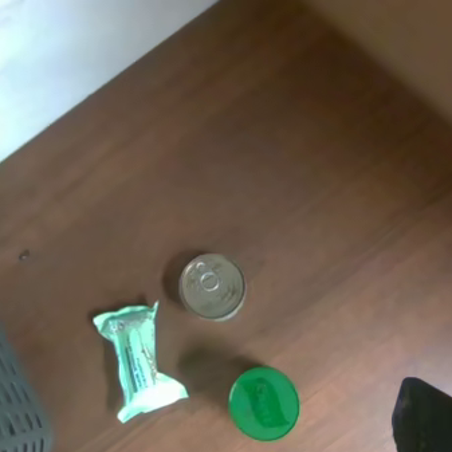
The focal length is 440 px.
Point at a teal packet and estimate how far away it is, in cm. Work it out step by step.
Position in the image: (154, 390)
Edges: (125, 307), (154, 409)
Size in the image = √((154 − 125)² + (409 − 307)²) = 106 px
Physical size ≈ 11.8 cm
Distance = focal length × physical size / size in the image = 440 × 11.8 / 106 = 49.0 cm
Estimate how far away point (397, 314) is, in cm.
48.2
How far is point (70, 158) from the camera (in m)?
0.61
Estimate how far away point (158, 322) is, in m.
0.53
